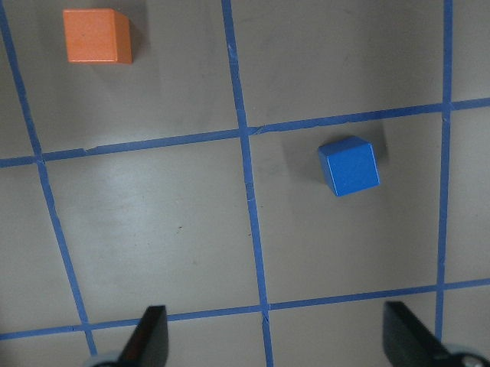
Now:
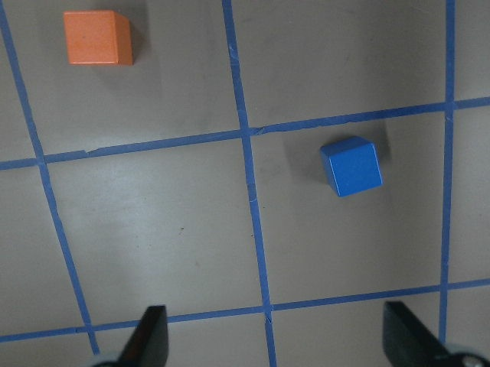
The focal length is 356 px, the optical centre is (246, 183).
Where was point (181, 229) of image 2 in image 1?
[179, 228]
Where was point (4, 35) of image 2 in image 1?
[4, 33]
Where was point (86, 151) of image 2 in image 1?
[85, 149]
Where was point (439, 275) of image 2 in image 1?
[436, 275]
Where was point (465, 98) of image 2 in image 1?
[462, 99]
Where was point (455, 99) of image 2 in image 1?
[453, 99]
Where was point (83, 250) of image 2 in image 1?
[80, 248]
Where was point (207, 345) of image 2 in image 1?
[205, 344]
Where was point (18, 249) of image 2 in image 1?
[16, 247]
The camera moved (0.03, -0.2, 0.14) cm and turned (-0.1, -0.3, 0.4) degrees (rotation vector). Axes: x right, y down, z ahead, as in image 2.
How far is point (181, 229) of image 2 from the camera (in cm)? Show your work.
Same point in image 1: (179, 228)
Lens distortion: small
With the camera's turn undone = (179, 228) rotated by (0.1, 0.3, -0.4) degrees = (181, 228)
Disparity in y = 228 − 229 = -1 px, too small to triangulate
Depth by eye ≈ 44.8 cm
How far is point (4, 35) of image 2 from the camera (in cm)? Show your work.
Same point in image 1: (4, 33)
Lens distortion: small
With the camera's turn undone = (4, 33) rotated by (0.1, 0.3, -0.4) degrees = (6, 34)
Disparity in x = 6 − 4 = 2 px, too small to triangulate
Depth by eye ≈ 38.6 cm
